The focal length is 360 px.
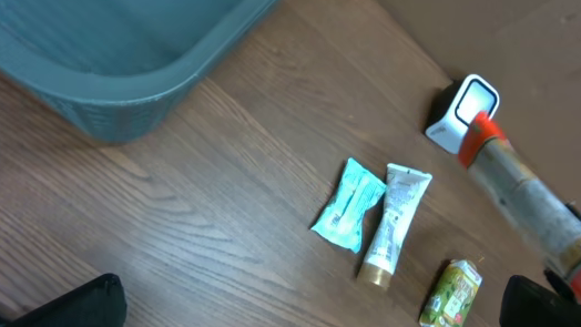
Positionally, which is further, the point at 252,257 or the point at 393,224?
the point at 393,224

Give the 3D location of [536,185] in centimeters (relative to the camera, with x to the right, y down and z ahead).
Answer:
(26.8, 2.4, 37.6)

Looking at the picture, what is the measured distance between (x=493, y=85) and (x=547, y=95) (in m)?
0.095

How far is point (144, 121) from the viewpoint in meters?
0.379

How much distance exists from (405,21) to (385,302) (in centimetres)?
53.3

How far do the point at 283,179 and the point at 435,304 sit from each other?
1.034ft

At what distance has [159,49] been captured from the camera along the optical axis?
50.8cm

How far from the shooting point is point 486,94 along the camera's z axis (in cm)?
63.9

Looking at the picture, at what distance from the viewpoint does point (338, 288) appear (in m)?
0.534

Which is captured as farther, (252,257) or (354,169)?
(354,169)

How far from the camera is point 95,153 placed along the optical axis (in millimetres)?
449

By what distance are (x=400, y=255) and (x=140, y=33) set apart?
0.519 m

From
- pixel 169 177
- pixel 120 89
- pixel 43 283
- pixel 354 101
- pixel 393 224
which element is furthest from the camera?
pixel 354 101

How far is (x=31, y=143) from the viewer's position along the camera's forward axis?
1.397ft

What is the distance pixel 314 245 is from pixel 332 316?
106 mm

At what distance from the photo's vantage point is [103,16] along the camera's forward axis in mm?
490

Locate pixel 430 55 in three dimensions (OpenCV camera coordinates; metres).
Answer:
(0.290, -0.222, 0.731)

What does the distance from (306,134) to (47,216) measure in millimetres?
354

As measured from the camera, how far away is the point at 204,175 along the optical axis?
0.495 metres

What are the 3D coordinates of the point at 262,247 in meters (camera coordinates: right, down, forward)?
(-0.039, 0.117, 0.503)

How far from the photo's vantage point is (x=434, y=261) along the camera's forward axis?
615mm

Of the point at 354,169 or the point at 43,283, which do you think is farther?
the point at 354,169

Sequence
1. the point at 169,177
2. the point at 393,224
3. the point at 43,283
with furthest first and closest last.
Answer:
the point at 393,224
the point at 169,177
the point at 43,283
